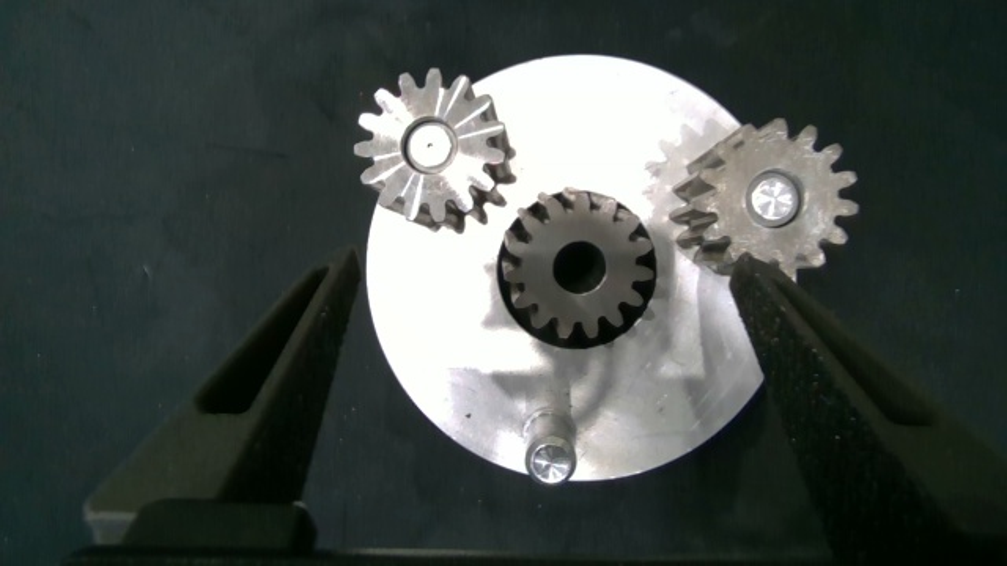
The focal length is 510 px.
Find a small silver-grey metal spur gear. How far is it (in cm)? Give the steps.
Pixel: (435, 150)
Edges: (420, 222), (443, 89)
Size in the image = √((443 - 420)² + (222 - 89)²) = 135 px
Actual size ≈ 3.7 cm
Distance = focal length × actual size / size in the image = 510 × 3.7 / 135 = 14.0 cm
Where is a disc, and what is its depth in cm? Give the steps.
Pixel: (652, 390)
Edges: (538, 60), (578, 480)
Size in the image = √((578 - 538)² + (480 - 60)²) = 422 px
Actual size ≈ 13.6 cm
Distance = focal length × actual size / size in the image = 510 × 13.6 / 422 = 16.4 cm
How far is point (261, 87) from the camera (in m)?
0.176
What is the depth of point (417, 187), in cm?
13.9
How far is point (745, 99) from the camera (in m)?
0.167
